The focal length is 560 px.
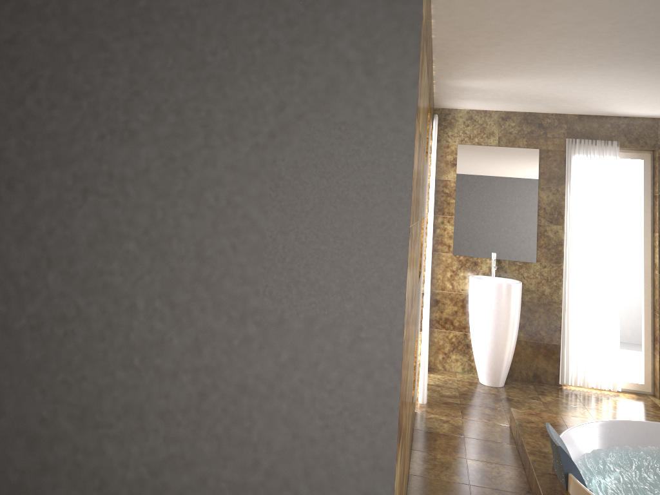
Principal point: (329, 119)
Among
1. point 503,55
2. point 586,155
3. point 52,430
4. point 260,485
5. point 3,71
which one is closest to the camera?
point 260,485

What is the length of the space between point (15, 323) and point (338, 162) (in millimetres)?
1290

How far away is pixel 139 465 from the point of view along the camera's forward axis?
1.82 meters

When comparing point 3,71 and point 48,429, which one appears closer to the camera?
point 48,429

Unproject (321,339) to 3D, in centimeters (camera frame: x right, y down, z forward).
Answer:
(-3, 70, 177)

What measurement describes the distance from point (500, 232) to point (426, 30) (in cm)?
358

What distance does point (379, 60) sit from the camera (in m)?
1.88

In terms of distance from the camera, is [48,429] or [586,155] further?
[586,155]

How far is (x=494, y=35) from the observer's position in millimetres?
3202

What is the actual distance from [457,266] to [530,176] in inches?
43.8

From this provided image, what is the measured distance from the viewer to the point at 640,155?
5.31 m

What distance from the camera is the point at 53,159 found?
6.74 feet

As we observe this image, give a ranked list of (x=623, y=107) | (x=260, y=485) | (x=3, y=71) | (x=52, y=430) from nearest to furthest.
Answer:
(x=260, y=485), (x=52, y=430), (x=3, y=71), (x=623, y=107)

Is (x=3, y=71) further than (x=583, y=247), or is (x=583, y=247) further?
(x=583, y=247)

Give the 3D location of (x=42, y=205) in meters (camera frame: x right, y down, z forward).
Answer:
(-1.05, 0.31, 2.03)

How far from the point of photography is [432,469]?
10.6 ft

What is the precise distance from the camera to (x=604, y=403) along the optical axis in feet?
15.2

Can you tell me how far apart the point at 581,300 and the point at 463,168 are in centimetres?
158

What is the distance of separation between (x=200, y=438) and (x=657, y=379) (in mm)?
4747

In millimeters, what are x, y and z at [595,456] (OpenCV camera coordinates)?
(1617, 2048, 3389)

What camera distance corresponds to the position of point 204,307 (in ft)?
6.10

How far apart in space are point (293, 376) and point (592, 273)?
4220mm

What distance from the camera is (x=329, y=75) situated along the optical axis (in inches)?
75.0
